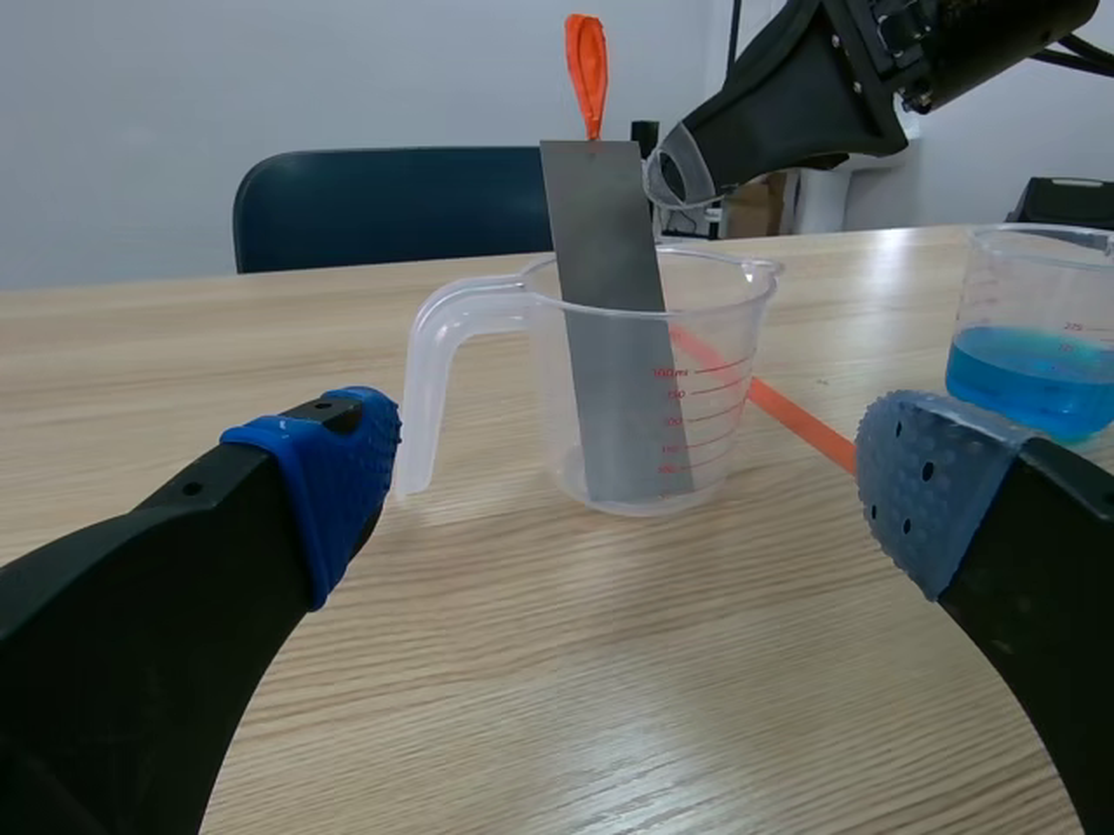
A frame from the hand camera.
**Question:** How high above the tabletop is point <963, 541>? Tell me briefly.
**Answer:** Relative to the tabletop, the height of point <963, 541> is 99 mm.

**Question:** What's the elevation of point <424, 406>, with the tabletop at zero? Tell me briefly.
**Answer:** Relative to the tabletop, the height of point <424, 406> is 45 mm.

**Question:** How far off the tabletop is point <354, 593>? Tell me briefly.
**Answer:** Point <354, 593> is 0 mm above the tabletop.

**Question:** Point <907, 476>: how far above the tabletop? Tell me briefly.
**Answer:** Point <907, 476> is 101 mm above the tabletop.

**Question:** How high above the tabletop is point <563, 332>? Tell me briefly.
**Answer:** Measured up from the tabletop, point <563, 332> is at 77 mm.

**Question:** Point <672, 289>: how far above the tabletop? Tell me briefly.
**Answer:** Point <672, 289> is 73 mm above the tabletop.

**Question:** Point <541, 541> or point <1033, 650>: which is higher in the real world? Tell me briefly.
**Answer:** Of point <541, 541> and point <1033, 650>, point <1033, 650> is higher.

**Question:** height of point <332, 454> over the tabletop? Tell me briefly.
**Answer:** Point <332, 454> is 102 mm above the tabletop.

